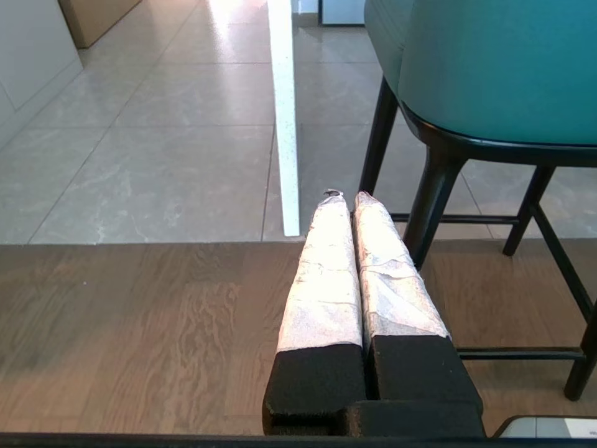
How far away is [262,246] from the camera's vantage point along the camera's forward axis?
1.078 meters

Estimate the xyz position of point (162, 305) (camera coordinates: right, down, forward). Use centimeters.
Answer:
(-31.6, 19.2, 95.1)

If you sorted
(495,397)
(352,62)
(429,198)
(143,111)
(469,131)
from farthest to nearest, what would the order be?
(352,62)
(143,111)
(495,397)
(429,198)
(469,131)

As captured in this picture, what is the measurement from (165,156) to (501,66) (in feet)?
4.130

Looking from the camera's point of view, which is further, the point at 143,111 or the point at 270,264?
the point at 143,111

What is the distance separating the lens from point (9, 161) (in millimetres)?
1391

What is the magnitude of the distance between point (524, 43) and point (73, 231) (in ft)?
3.803

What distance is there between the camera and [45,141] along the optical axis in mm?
1484

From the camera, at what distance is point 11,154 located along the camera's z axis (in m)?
1.423

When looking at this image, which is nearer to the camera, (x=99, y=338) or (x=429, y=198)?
(x=429, y=198)

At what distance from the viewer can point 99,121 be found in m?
1.596

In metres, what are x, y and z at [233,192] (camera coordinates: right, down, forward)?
(-0.198, -0.096, 1.260)

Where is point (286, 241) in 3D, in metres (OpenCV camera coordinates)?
(-0.029, 0.049, 1.087)

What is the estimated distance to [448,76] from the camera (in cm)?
35.9

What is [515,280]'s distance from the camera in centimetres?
97.3

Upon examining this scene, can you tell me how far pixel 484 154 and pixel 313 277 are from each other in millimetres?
374

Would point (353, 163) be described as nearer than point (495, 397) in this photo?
No

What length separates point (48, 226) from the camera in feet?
3.782

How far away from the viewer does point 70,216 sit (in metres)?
1.180

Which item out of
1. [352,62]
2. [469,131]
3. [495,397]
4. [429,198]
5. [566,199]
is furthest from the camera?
[352,62]

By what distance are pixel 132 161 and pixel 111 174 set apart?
8.8 centimetres

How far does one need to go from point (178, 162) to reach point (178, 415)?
0.862 meters

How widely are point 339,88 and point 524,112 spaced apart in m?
1.494
